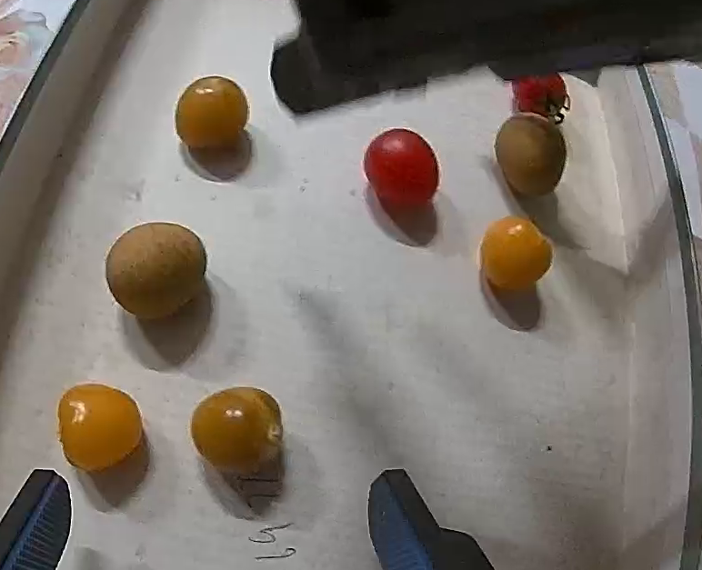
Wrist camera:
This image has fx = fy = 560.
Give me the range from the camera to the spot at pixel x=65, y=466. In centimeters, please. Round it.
About 13 centimeters.
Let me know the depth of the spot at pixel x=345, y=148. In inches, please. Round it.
About 7 inches.
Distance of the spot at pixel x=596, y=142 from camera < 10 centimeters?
No.
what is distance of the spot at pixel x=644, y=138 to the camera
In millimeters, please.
About 194 millimeters.
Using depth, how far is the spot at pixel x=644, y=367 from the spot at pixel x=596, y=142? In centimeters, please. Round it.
About 10 centimeters.
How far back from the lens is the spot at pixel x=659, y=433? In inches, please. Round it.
About 6 inches.
